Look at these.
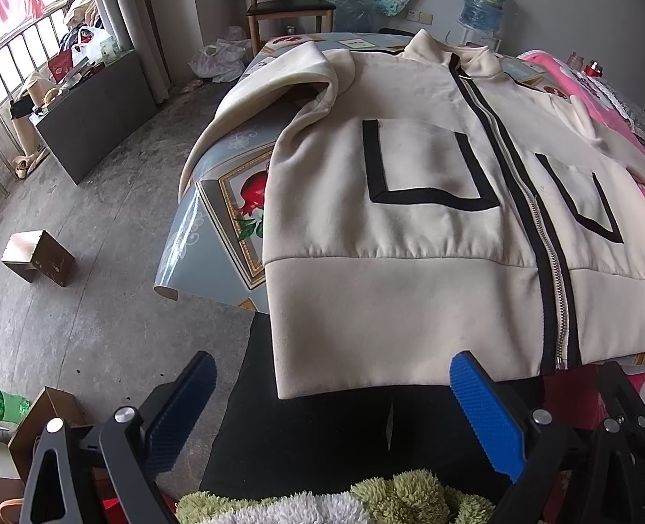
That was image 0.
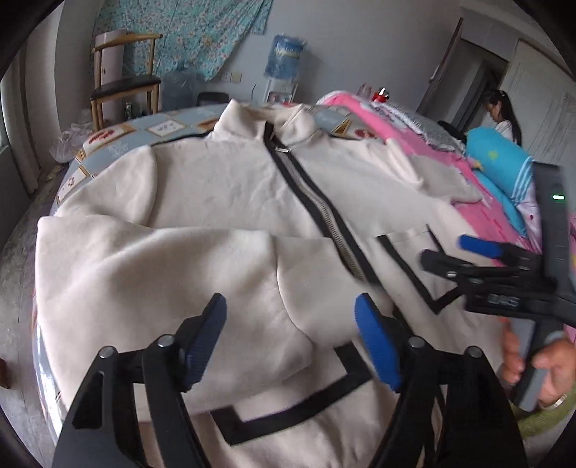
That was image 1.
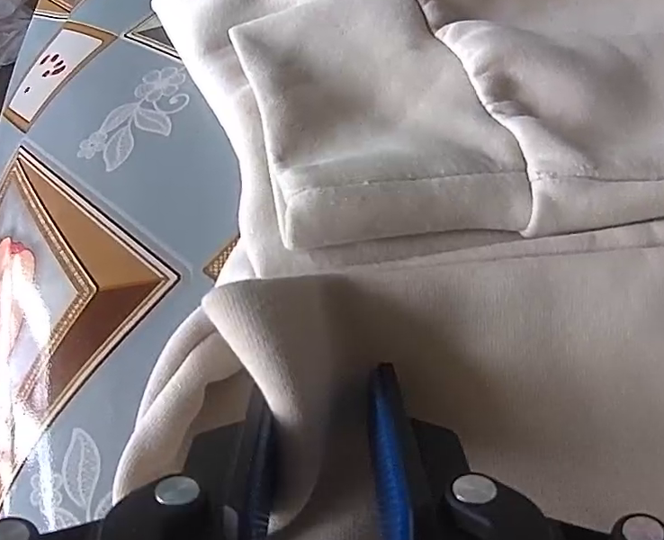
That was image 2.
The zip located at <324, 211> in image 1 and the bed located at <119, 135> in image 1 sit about 38.9 centimeters from each other.
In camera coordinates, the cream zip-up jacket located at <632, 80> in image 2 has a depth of 15.9 centimeters.
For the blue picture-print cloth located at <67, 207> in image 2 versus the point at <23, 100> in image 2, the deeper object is the point at <23, 100> in image 2.
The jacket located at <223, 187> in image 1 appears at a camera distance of 23.1 centimeters.
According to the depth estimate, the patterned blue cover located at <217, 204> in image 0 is 23.3 centimeters from the camera.
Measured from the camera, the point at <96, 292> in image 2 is 16.2 centimeters away.
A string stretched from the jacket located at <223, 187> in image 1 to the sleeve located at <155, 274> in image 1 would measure 12.8 centimeters.
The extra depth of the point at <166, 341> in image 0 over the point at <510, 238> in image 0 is 44.8 centimeters.
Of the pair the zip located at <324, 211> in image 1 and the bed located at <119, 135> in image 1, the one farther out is the bed.
